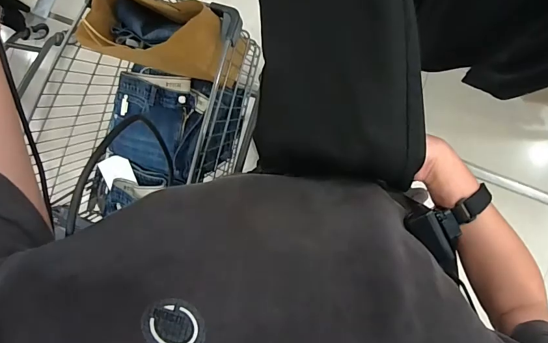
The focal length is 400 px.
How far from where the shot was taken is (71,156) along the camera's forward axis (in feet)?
3.113

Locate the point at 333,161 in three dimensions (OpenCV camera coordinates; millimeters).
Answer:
(61, -10, 408)

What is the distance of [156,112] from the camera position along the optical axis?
0.920m

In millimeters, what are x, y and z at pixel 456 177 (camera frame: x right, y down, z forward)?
(198, 12, 405)

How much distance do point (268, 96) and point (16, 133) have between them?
26.6cm

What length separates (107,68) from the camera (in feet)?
3.225

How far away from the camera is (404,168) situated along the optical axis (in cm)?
39.7

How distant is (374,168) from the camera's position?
395 millimetres

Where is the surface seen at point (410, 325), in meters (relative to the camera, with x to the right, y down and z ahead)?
(0.082, 0.098, 0.225)

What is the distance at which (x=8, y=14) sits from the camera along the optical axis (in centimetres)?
140.0

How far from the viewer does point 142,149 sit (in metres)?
0.941

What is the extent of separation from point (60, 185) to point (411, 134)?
90.0 centimetres

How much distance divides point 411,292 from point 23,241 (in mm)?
247

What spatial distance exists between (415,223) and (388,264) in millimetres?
116

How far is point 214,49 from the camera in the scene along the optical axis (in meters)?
0.768

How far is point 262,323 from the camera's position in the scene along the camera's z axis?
0.218 meters

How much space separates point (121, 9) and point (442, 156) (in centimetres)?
71.9
